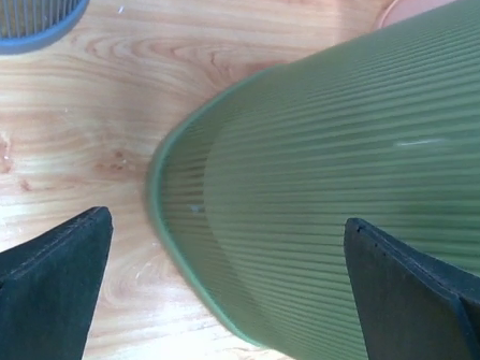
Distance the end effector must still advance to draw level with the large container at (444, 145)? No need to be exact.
Approximately 2 centimeters

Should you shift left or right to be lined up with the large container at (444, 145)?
Right

